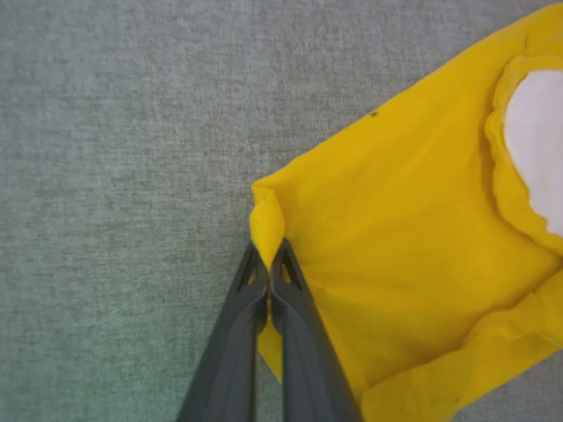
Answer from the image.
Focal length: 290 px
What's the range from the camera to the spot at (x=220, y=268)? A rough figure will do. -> 9 cm
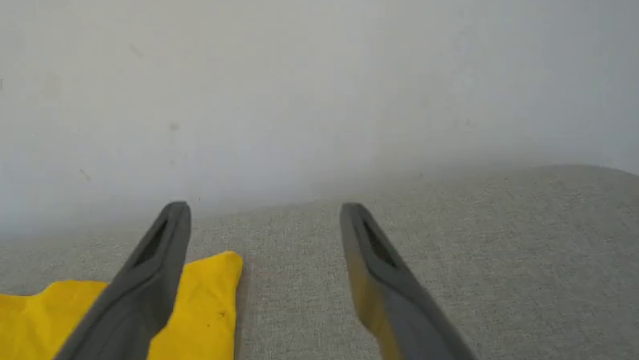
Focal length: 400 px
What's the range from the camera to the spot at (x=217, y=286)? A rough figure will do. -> 30 cm
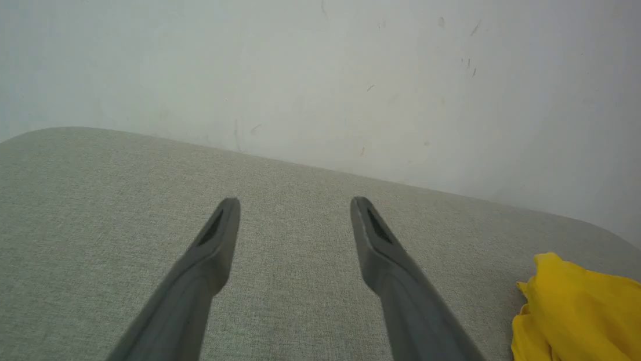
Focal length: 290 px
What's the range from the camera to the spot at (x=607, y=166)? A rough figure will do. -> 67 cm
